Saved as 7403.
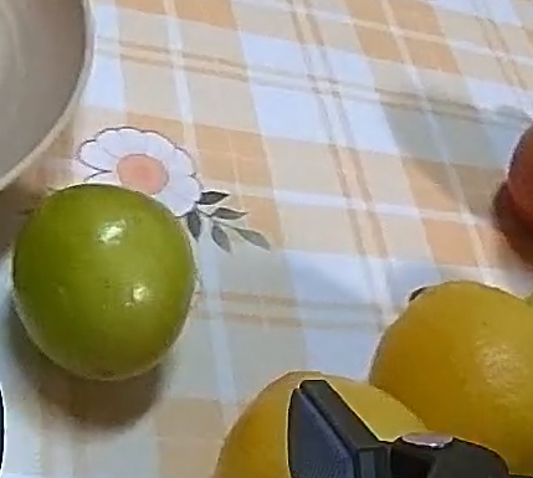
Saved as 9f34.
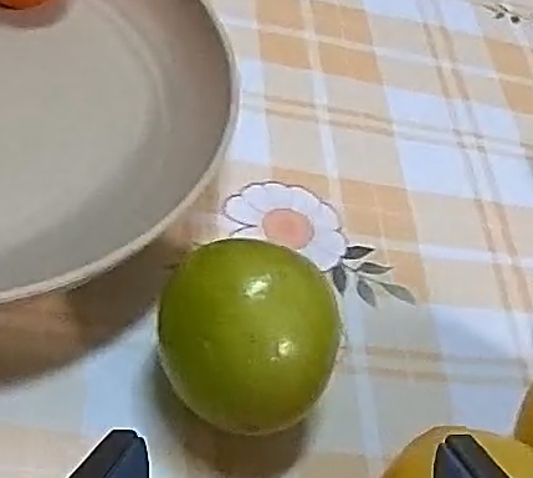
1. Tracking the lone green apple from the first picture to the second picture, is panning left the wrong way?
Yes
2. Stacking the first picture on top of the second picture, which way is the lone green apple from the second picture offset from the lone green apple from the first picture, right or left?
Right
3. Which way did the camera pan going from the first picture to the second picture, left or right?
Left
